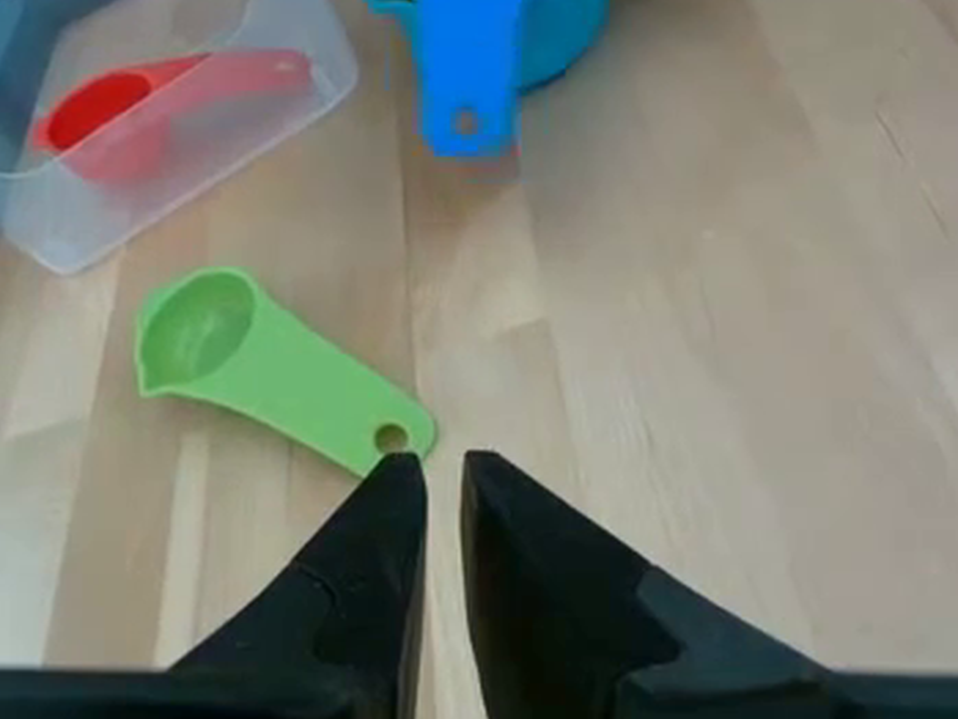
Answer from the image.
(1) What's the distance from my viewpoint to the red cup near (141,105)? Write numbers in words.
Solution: Thirty-seven centimetres.
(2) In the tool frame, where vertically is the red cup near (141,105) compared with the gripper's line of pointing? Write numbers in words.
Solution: Up by two centimetres.
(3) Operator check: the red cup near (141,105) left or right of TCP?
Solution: Left.
